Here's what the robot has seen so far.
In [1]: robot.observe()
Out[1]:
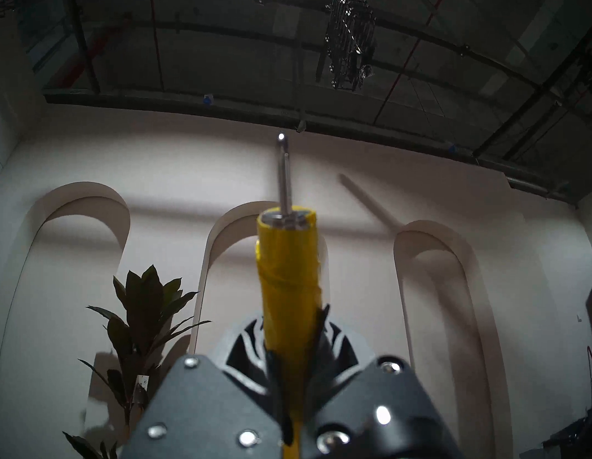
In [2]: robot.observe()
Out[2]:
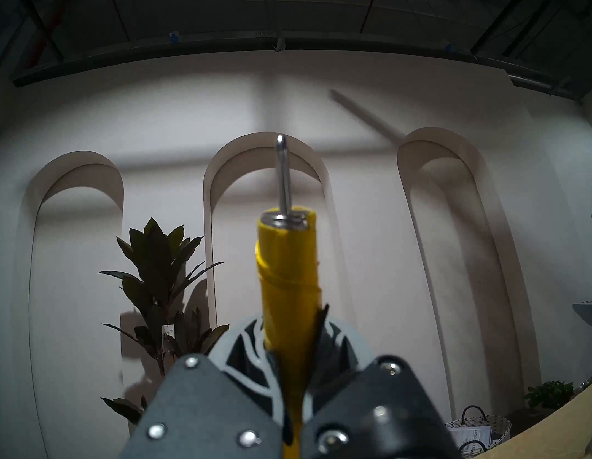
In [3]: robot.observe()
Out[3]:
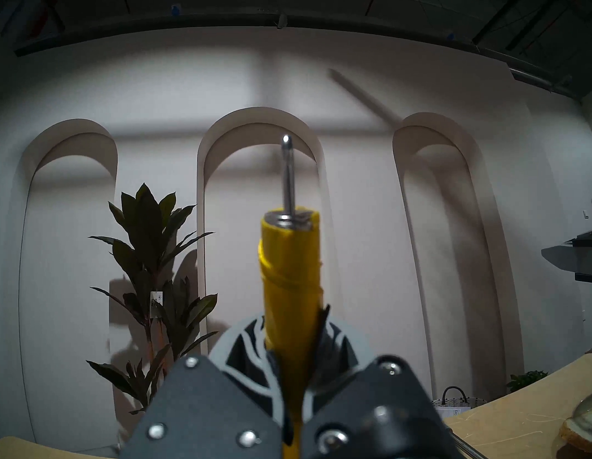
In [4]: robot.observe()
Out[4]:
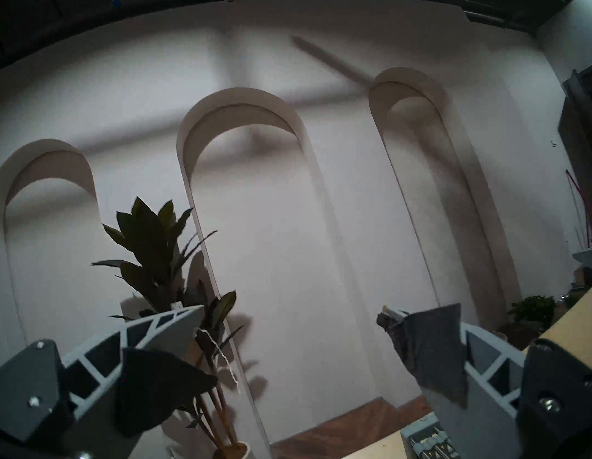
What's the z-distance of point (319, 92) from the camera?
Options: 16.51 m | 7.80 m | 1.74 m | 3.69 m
1.74 m
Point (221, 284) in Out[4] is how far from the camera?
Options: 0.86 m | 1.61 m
1.61 m
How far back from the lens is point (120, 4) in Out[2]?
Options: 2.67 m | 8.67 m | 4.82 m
2.67 m
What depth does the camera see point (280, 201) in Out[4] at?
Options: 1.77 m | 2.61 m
1.77 m
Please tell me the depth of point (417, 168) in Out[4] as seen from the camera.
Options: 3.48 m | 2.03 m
2.03 m
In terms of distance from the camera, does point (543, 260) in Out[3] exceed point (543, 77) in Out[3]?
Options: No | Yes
No
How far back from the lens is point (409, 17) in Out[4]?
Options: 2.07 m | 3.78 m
2.07 m
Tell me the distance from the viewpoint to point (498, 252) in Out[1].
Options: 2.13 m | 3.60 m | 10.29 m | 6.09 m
2.13 m
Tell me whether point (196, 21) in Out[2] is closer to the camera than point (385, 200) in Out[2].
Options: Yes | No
No
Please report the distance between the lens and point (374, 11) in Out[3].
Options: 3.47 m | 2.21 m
3.47 m
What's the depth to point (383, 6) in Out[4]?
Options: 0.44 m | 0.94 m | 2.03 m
2.03 m
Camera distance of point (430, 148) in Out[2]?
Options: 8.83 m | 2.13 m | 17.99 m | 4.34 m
2.13 m
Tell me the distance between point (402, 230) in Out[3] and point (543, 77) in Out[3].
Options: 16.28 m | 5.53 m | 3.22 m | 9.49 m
3.22 m
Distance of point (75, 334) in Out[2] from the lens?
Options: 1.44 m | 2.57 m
1.44 m
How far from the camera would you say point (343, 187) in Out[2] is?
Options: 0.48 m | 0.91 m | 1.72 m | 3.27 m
1.72 m
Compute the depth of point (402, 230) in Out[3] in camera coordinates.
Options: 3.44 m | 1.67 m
1.67 m
